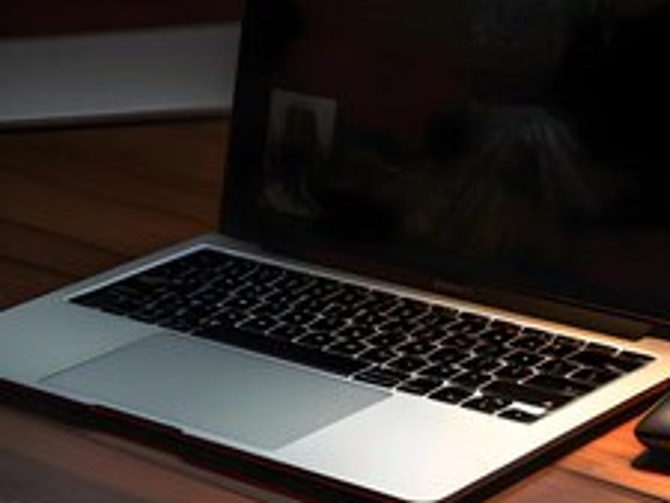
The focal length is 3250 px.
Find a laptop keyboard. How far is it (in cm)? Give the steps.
Position in the image: (367, 334)
Edge pixels: (69, 299), (641, 364)
Span in pixels = √((641 − 69)² + (364 − 299)²) = 576 px
Physical span ≈ 26.9 cm
Depth = focal length × physical span / span in pixels = 3250 × 26.9 / 576 = 151.8 cm
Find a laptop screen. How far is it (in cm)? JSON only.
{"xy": [504, 63], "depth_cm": 159.9}
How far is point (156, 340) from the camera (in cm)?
151.0
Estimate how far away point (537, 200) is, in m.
1.580
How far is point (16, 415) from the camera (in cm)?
145.0
